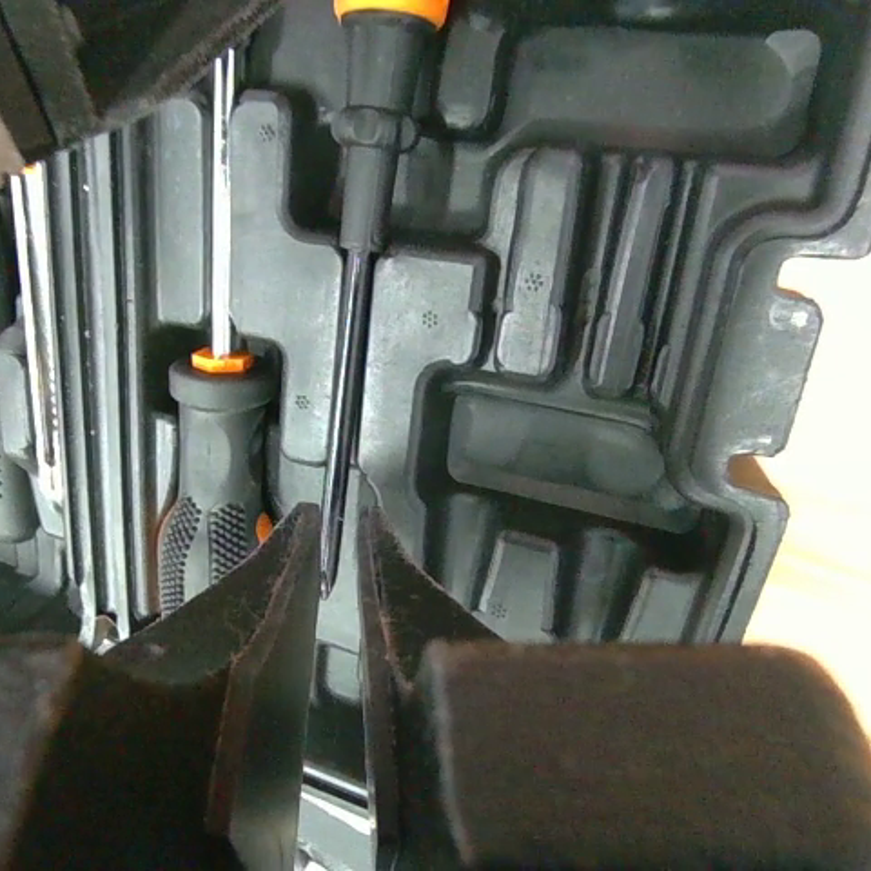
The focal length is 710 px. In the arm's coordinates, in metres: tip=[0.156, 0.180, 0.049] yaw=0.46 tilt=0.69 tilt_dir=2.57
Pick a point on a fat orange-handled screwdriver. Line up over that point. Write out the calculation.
Fat orange-handled screwdriver: at (387, 31)
Going straight down, the gripper lands at: (363, 501)
Error right in the image: about 0.007 m
Error up in the image: about 0.095 m
Image right, in the arm's axes = (cos(yaw), sin(yaw)) = (cos(0.46), sin(0.46)) = (0.896, 0.444)
Image up, in the arm's axes = (-sin(yaw), cos(yaw)) = (-0.444, 0.896)
Move = error right * image right + error up * image up = 0.007 * (0.896, 0.444) + 0.095 * (-0.444, 0.896) = (-0.036, 0.088) m
New position = tip + move = (0.156, 0.180) + (-0.036, 0.088) = (0.120, 0.268) m
Distance to move = sqrt((-0.036)^2 + 0.088^2) = 0.095 m
Lined up already (within 0.02 m)? 0.095 >= 0.02, so no
